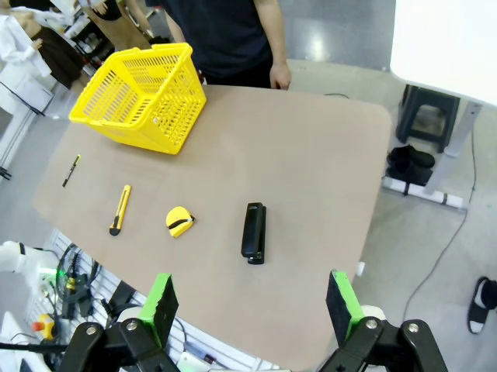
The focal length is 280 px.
### Using only one horizontal arrow key, which one, right or left, walks a crosshair from the yellow utility knife near (114, 230) onto the black stapler near (254, 229)?
right

### After the yellow utility knife near (114, 230) and the black stapler near (254, 229) trade places, the black stapler near (254, 229) ends up on which side of where it started in the image, right or left?
left

